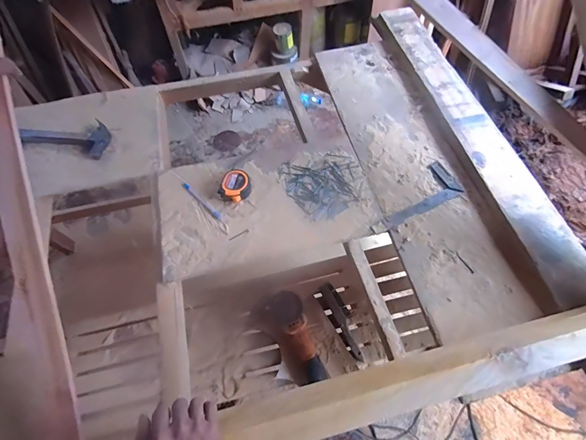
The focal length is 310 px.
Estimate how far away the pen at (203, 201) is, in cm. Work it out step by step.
Opposite edges: (182, 184), (221, 220)
Real size across the view ≈ 12.7 cm
Size in the image = √((221 − 182)² + (220 − 184)²) = 53 px
Depth = focal length × real size ÷ size in the image = 310 × 12.7 ÷ 53 = 74.3 cm
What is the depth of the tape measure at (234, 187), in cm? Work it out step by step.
Opposite edges: (218, 189), (251, 189)
Real size across the view ≈ 8.0 cm
Size in the image = 251 − 218 = 33 px
Depth = focal length × real size ÷ size in the image = 310 × 8.0 ÷ 33 = 75.2 cm
